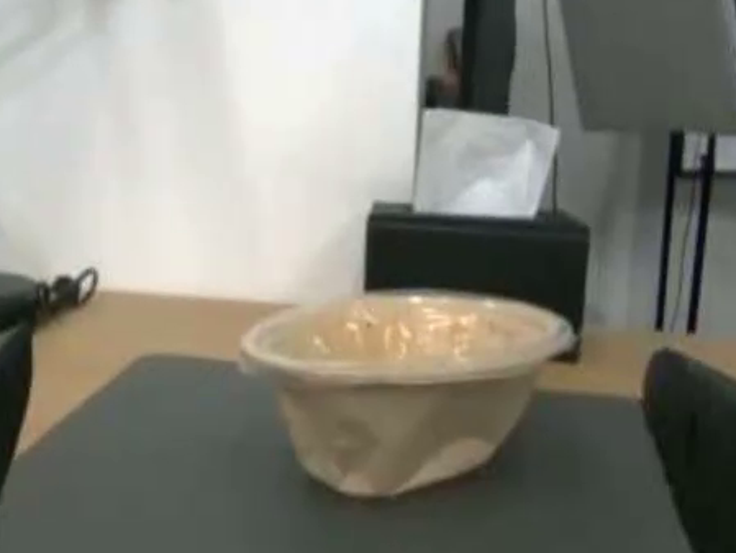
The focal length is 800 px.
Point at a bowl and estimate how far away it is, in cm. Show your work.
Position in the image: (400, 381)
Opposite edges: (281, 413), (550, 362)
Apparent span = √((550 − 281)² + (413 − 362)²) = 274 px
Physical span ≈ 15.0 cm
Depth = focal length × physical span / apparent span = 800 × 15.0 / 274 = 43.8 cm
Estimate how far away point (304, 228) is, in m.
0.902
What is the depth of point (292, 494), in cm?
46.9
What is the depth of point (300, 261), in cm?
90.9
